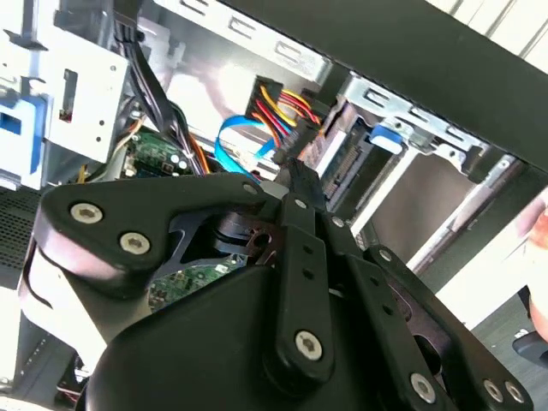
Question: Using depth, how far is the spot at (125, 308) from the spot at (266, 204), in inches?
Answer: They're about 2.6 in apart.

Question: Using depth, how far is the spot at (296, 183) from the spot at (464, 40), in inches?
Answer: They're about 3.7 in apart.

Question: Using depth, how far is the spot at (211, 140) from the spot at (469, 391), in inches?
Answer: They're about 12.2 in apart.

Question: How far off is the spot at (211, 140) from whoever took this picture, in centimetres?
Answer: It's about 35.0 cm away.

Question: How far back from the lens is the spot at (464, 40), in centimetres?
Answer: I'd estimate 14.1 cm.

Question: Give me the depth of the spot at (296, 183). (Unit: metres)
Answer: The camera is 0.144 m from the spot at (296, 183).

